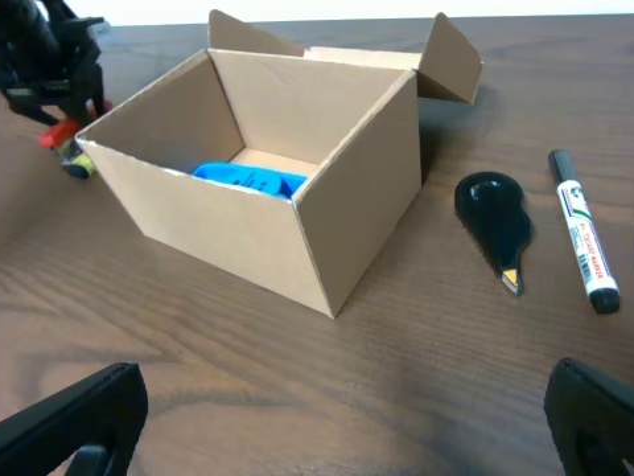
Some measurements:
camera depth of the spot at pixel (453, 365) (inches): 9
deeper object, the spot at pixel (465, 454) vs the spot at pixel (45, 279): spot at pixel (45, 279)
the spot at pixel (163, 307) depth estimate (inches): 12
